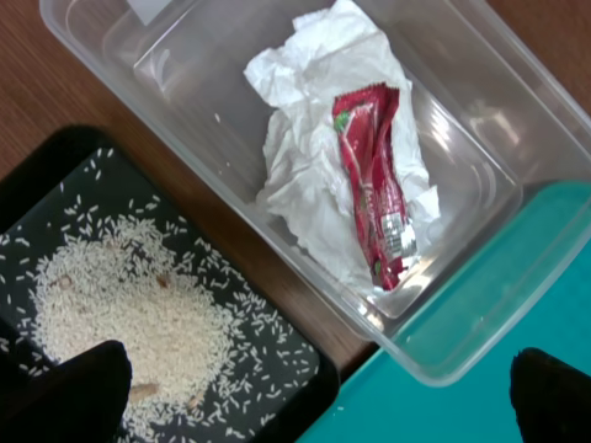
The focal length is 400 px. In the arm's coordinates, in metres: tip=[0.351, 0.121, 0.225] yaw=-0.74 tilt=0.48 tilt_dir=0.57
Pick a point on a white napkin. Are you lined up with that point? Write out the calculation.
White napkin: at (334, 59)
Going straight down, the gripper lands at: (283, 267)
Offset right in the picture: about 0.033 m
Offset up in the picture: about 0.154 m
Picture right, in the arm's axes = (cos(yaw), sin(yaw)) = (cos(-0.74), sin(-0.74)) = (0.738, -0.674)
Picture up, in the arm's axes = (-sin(yaw), cos(yaw)) = (0.674, 0.738)
Move = offset right * picture right + offset up * picture up = 0.033 * (0.738, -0.674) + 0.154 * (0.674, 0.738) = (0.128, 0.091) m
Target = tip + move = (0.351, 0.121) + (0.128, 0.091) = (0.479, 0.212) m
Length of the move = sqrt(0.128^2 + 0.091^2) = 0.157 m
Lined up (within 0.02 m)? 0.157 >= 0.02, so no
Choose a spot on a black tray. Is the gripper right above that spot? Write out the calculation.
Black tray: at (76, 165)
Going straight down, the gripper lands at: (283, 267)
Offset right in the picture: about -0.159 m
Offset up in the picture: about 0.079 m
Picture right, in the arm's axes = (cos(yaw), sin(yaw)) = (cos(-0.74), sin(-0.74)) = (0.738, -0.674)
Picture up, in the arm's axes = (-sin(yaw), cos(yaw)) = (0.674, 0.738)
Move = offset right * picture right + offset up * picture up = -0.159 * (0.738, -0.674) + 0.079 * (0.674, 0.738) = (-0.064, 0.165) m
Target = tip + move = (0.351, 0.121) + (-0.064, 0.165) = (0.287, 0.286) m
Length of the move = sqrt((-0.064)^2 + 0.165^2) = 0.177 m
Lined up (within 0.02 m)? 0.177 >= 0.02, so no
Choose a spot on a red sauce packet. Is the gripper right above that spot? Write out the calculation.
Red sauce packet: at (366, 106)
Going straight down, the gripper lands at: (283, 267)
Offset right in the picture: about 0.053 m
Offset up in the picture: about 0.116 m
Picture right, in the arm's axes = (cos(yaw), sin(yaw)) = (cos(-0.74), sin(-0.74)) = (0.738, -0.674)
Picture up, in the arm's axes = (-sin(yaw), cos(yaw)) = (0.674, 0.738)
Move = offset right * picture right + offset up * picture up = 0.053 * (0.738, -0.674) + 0.116 * (0.674, 0.738) = (0.117, 0.050) m
Target = tip + move = (0.351, 0.121) + (0.117, 0.050) = (0.468, 0.171) m
Length of the move = sqrt(0.117^2 + 0.050^2) = 0.127 m
Lined up (within 0.02 m)? 0.127 >= 0.02, so no
